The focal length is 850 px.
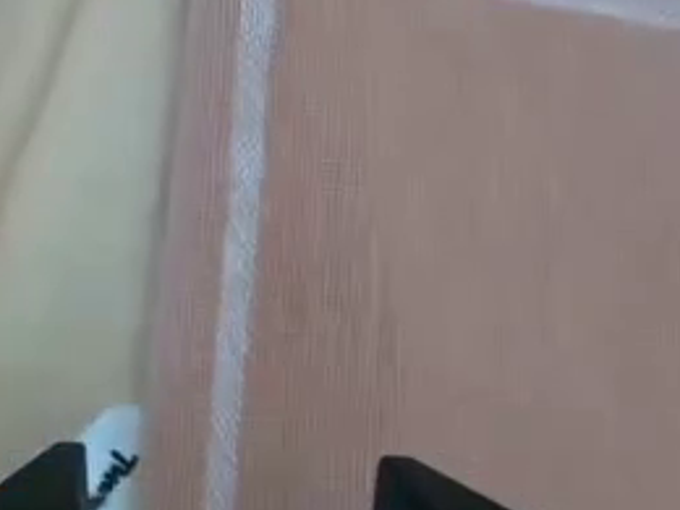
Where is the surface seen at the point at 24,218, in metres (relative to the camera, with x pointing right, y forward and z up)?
(-0.053, 0.137, 0.007)

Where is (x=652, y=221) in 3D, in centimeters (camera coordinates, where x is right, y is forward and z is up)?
(5.6, 17.4, 0.6)

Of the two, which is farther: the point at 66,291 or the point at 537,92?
the point at 537,92

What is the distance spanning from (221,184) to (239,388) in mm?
35

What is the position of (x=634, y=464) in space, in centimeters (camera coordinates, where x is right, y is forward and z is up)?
(5.1, 16.1, -3.8)

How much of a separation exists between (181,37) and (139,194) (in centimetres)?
3.0

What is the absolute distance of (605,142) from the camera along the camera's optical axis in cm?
17.4

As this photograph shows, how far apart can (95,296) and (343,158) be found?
5.0 centimetres

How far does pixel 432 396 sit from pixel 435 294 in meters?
0.018

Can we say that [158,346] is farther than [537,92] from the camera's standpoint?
No

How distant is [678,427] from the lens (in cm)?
16.6

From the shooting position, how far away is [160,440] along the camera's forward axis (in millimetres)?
133

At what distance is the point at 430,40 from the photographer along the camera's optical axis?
167 mm

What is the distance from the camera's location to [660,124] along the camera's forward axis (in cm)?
17.9

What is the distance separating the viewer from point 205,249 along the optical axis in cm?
14.4

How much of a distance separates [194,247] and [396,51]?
0.174ft

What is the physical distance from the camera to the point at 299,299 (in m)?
0.147

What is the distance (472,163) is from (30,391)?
0.089 m

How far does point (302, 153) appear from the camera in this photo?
15.4 cm

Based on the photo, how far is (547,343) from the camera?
0.161m
